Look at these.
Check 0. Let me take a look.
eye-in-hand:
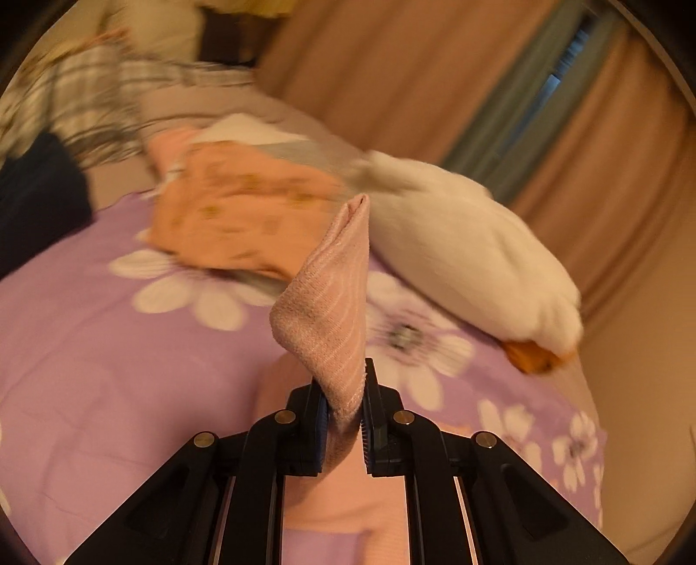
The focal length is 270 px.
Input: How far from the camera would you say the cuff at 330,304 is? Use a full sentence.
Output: The distance from the camera to the cuff at 330,304 is 0.081 metres.
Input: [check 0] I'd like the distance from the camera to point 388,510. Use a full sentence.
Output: The depth of point 388,510 is 0.215 metres.
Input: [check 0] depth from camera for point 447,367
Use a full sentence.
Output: The camera is separated from point 447,367 by 0.420 metres.
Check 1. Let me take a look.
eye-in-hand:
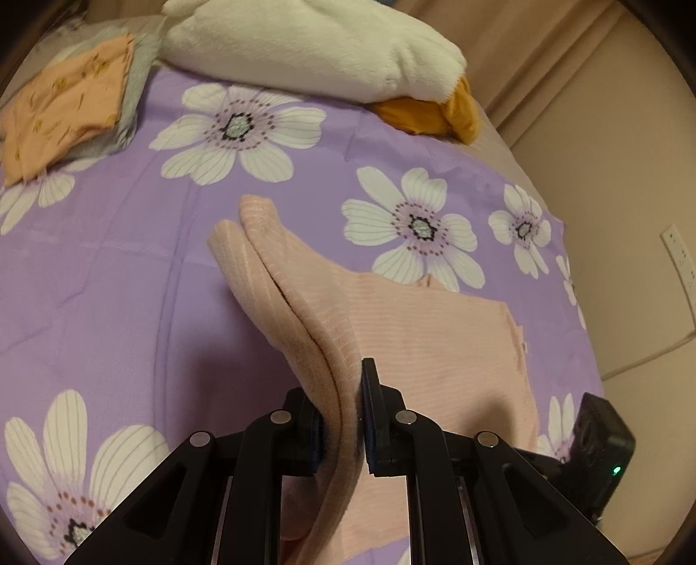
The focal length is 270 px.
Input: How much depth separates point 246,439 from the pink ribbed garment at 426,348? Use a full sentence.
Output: Seen from the camera, the pink ribbed garment at 426,348 lies further off than point 246,439 by about 0.188 metres.
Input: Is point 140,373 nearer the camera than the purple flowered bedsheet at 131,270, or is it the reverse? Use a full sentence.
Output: Between point 140,373 and the purple flowered bedsheet at 131,270, the one more in the foreground is point 140,373.
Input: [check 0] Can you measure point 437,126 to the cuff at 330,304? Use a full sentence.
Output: The distance of point 437,126 from the cuff at 330,304 is about 1.139 metres.
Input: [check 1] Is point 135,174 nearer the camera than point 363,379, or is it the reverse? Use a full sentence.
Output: Between point 135,174 and point 363,379, the one closer to the camera is point 363,379.
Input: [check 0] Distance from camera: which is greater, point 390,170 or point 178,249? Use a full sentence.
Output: From the camera's viewpoint, the farther of point 390,170 and point 178,249 is point 390,170.
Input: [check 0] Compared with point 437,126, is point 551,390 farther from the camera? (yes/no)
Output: No
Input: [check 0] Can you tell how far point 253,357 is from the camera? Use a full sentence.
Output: Measured from the camera, point 253,357 is 0.292 metres away.
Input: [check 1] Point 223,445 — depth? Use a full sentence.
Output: Relative to the camera, point 223,445 sits at a depth of 0.066 metres.
